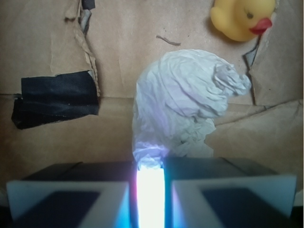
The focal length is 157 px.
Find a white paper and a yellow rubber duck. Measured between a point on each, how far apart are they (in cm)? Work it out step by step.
White paper: at (185, 101), depth ≈ 7.4 cm
Yellow rubber duck: at (243, 18), depth ≈ 6.9 cm
Difference in the image plane ≈ 4.8 cm
Depth difference = 7.4 - 6.9 = 0.5 cm
Distance = sqrt(difference in the image plane^2 + depth difference^2) = sqrt(4.8^2 + 0.5^2) = 4.8 cm
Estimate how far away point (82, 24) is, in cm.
8.4
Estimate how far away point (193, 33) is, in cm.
8.9
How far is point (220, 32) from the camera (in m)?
0.088
